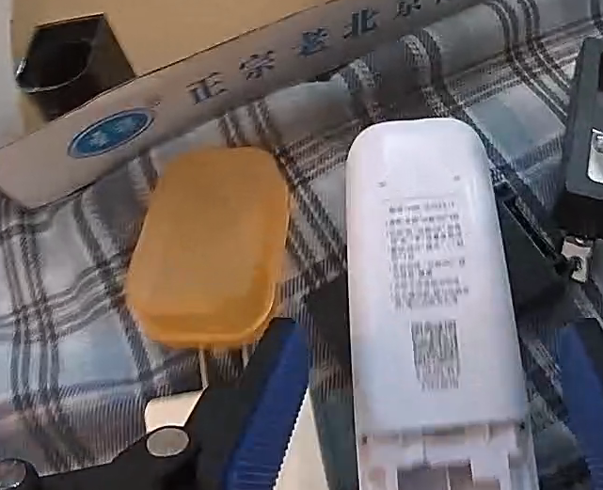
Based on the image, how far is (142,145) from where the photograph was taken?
0.189 m

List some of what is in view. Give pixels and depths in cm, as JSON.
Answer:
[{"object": "white remote", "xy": [440, 374], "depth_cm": 12.2}, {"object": "white square", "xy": [294, 487], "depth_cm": 13.2}, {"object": "orange soap-like box", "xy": [210, 257], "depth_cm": 15.9}, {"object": "cardboard tray", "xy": [285, 73], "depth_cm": 18.7}, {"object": "small black cube", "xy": [69, 64], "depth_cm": 17.3}]

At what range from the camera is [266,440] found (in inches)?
3.56

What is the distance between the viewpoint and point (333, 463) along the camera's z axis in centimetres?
14.3

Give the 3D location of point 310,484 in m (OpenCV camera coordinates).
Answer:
(0.000, 0.058, 0.132)

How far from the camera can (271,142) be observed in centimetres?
18.5

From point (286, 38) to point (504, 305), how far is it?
0.106 m

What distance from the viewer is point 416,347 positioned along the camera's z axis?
12.6 cm

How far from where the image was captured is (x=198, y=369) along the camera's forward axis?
0.166 meters

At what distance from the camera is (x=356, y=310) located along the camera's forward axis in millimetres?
135

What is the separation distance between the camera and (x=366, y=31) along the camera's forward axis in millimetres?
185

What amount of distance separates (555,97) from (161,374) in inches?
6.29

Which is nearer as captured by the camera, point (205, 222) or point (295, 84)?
point (205, 222)

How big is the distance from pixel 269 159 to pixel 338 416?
7.6 centimetres

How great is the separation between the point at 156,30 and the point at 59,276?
107 mm

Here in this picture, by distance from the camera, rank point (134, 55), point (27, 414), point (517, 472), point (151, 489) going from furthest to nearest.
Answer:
point (134, 55) → point (27, 414) → point (517, 472) → point (151, 489)

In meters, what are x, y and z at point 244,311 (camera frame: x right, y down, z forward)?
(-0.015, 0.018, 0.152)
